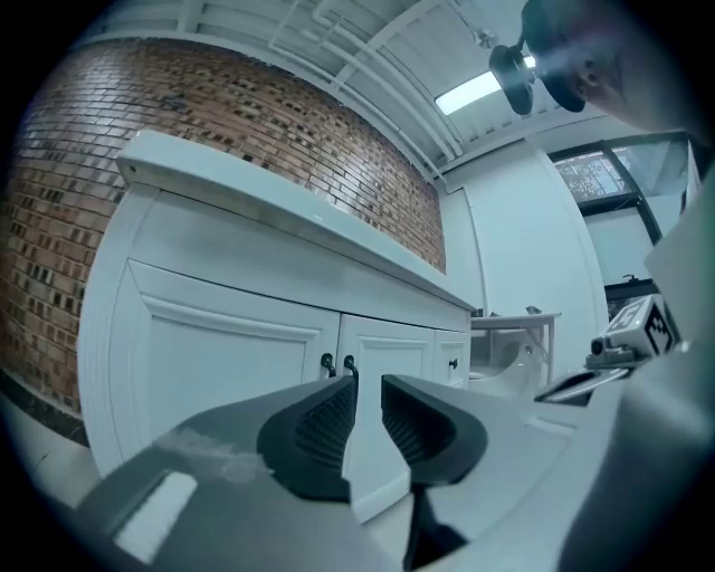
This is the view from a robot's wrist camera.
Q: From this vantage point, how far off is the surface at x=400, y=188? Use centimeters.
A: 126.0
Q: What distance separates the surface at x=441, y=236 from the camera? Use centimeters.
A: 165.0
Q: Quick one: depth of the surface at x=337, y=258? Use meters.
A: 0.256
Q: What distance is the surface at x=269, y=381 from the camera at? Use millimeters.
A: 172
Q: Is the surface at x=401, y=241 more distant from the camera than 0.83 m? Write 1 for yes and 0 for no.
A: 1
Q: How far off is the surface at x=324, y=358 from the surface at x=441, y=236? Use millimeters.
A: 1820
